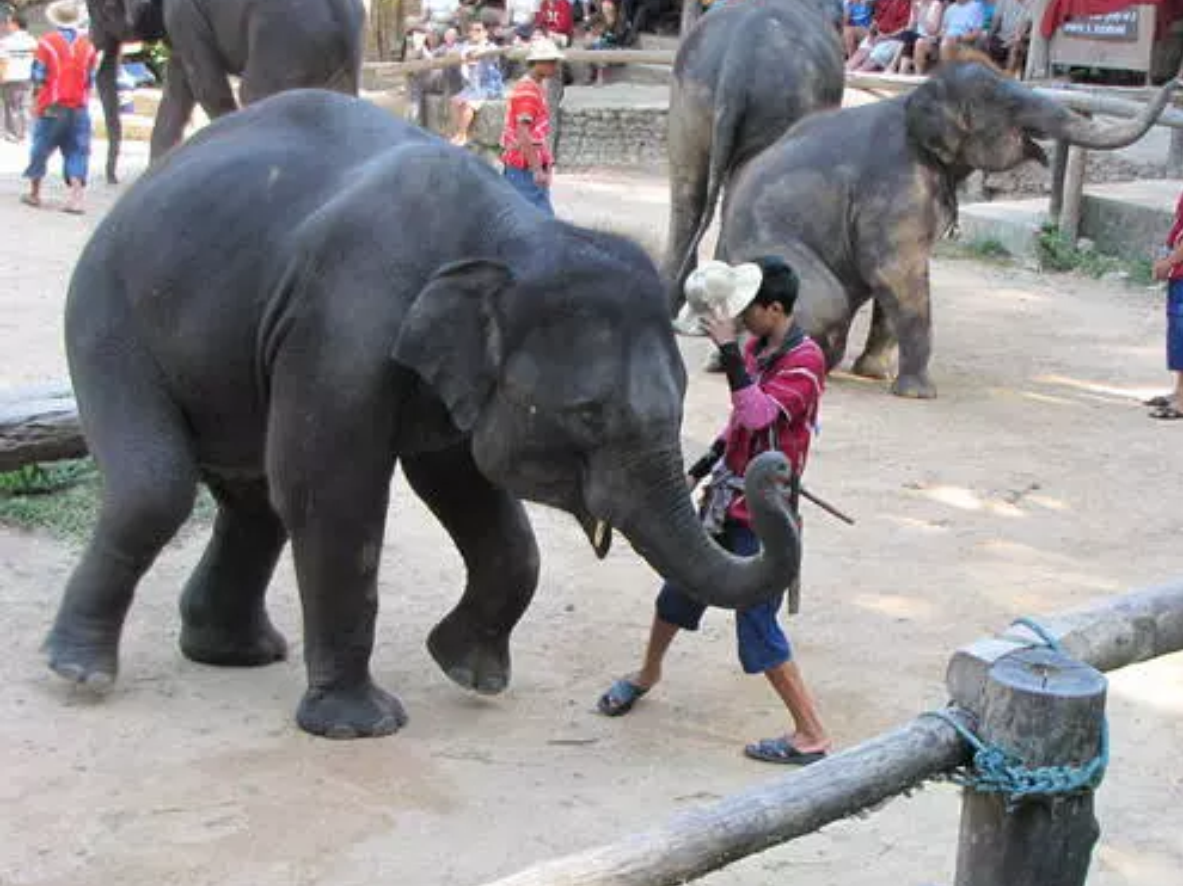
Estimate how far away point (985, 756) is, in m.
3.074
